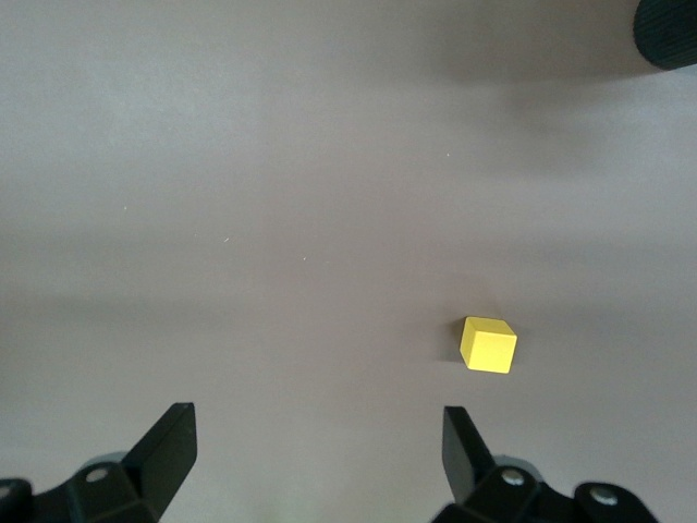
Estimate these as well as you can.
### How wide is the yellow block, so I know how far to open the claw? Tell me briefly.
roughly 6.0 centimeters

